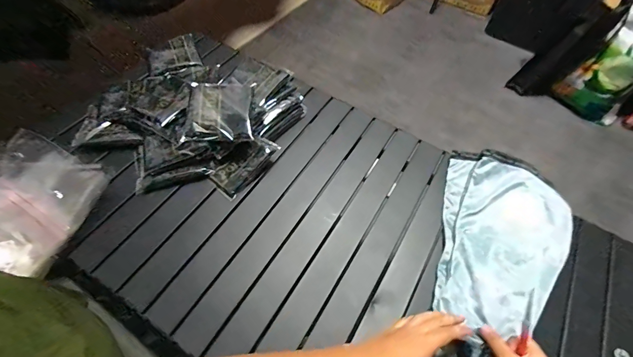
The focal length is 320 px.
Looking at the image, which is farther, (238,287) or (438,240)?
(438,240)

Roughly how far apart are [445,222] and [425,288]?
5.33 inches

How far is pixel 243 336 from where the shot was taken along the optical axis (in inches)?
19.19

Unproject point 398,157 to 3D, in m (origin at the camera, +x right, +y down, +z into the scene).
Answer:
(0.180, -0.046, 0.699)

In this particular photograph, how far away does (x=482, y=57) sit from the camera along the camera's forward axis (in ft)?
5.420

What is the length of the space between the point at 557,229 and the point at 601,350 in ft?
0.657

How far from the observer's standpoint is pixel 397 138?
0.727 meters

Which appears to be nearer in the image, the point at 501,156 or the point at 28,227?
the point at 28,227

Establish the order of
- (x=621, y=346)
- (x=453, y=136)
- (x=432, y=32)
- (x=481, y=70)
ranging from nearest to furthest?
(x=621, y=346), (x=453, y=136), (x=481, y=70), (x=432, y=32)

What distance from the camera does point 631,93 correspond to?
1.361 metres

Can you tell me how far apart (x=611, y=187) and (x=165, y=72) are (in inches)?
60.80

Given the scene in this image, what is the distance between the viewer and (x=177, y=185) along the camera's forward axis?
2.033ft

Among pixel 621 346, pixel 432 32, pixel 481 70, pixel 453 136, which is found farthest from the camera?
pixel 432 32

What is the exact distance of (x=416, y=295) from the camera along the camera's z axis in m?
0.539

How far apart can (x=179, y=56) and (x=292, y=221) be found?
54.2 centimetres

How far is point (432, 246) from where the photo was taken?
1.927 feet

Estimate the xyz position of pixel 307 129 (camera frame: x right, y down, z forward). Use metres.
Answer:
(-0.020, -0.113, 0.726)

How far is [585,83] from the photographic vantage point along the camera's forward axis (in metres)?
1.353

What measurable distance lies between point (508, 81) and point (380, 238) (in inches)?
53.87

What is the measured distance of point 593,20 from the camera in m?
1.246

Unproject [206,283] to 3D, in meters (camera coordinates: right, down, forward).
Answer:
(-0.179, 0.171, 0.518)

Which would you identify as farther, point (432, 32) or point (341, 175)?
point (432, 32)

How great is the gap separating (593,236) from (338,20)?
4.971 feet
